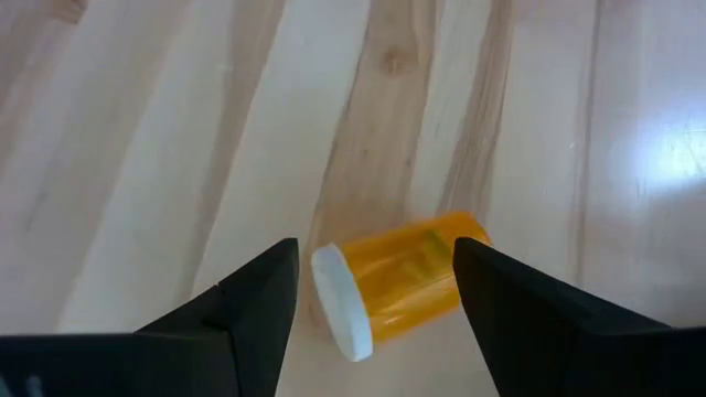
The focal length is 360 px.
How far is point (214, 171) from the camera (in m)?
0.163
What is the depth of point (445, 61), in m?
0.196
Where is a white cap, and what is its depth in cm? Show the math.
Location: (334, 280)
Edges: (322, 247), (362, 359)
Apparent span = √((362 - 322)² + (359 - 247)²) = 119 px
True span ≈ 4.3 cm
Distance from the camera = focal length × true span / apparent span = 360 × 4.3 / 119 = 13.0 cm
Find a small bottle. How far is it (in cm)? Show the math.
Location: (383, 275)
Edges: (391, 231), (422, 322)
Apparent span = √((422 - 391)² + (322 - 231)²) = 96 px
True span ≈ 3.6 cm
Distance from the camera = focal length × true span / apparent span = 360 × 3.6 / 96 = 13.5 cm
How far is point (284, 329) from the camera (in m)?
0.087
